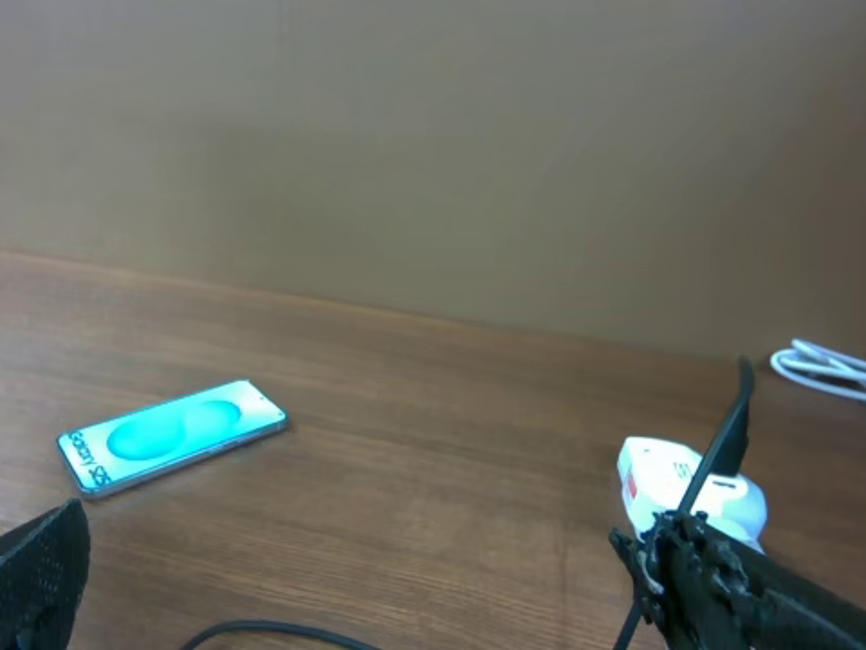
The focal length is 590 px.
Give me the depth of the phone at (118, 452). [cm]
37.8 centimeters
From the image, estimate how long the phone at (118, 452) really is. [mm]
141 millimeters
